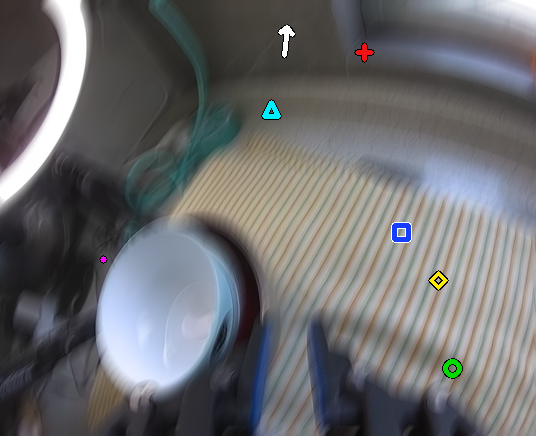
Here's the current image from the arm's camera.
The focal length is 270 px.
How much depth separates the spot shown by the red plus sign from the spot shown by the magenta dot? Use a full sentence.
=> In this image, the spot shown by the magenta dot is behind the spot shown by the red plus sign by roughly 13.1 cm.
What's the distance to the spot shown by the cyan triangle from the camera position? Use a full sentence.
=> The camera sees the spot shown by the cyan triangle at a depth of 42.4 cm.
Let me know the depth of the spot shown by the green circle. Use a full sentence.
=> The camera sees the spot shown by the green circle at a depth of 12.8 cm.
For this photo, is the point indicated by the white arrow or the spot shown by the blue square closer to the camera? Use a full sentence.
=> Of the two, the point indicated by the white arrow and the spot shown by the blue square, the one nearest the camera is the spot shown by the blue square.
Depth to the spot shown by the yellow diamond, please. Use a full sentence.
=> From where the picture was taken, the spot shown by the yellow diamond is about 16.7 cm away.
